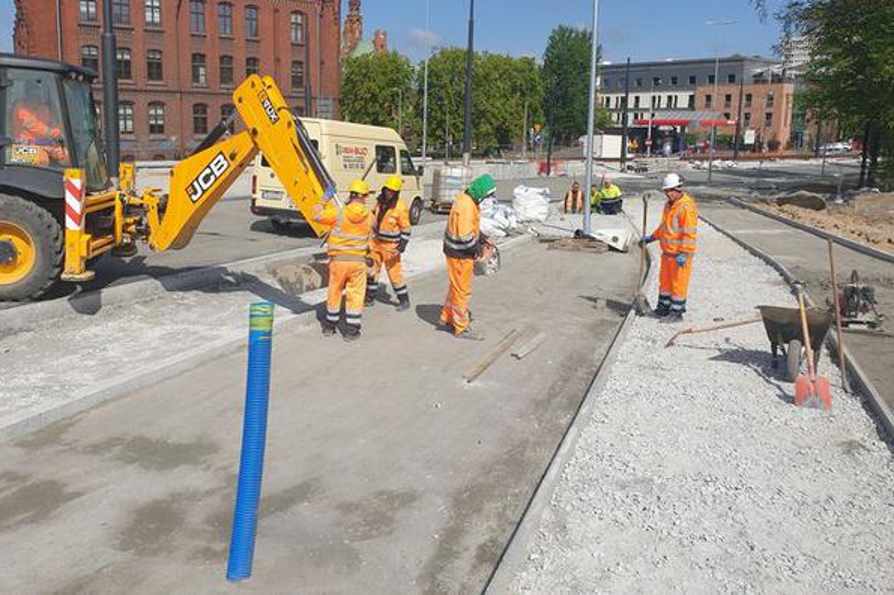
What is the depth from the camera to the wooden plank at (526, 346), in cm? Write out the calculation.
Edges: (513, 358), (545, 333)
Physical size parallel to the image plane ≈ 42.6 cm
Size in the image = √((545 − 513)² + (358 − 333)²) = 41 px
Focal length ≈ 700 px
Distance = focal length × physical size ÷ size in the image = 700 × 42.6 ÷ 41 = 727.3 cm
